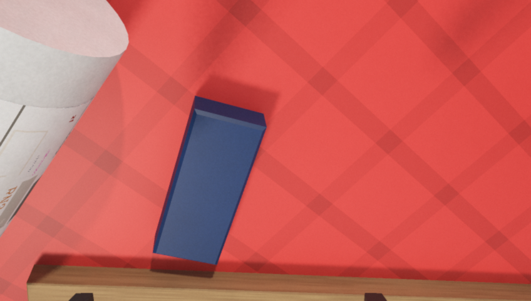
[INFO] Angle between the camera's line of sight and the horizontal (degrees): 61
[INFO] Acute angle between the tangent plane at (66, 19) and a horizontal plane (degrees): 90
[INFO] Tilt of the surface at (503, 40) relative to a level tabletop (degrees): 0
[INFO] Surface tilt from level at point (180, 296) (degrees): 0
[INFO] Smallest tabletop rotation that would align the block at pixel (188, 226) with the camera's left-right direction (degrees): 72
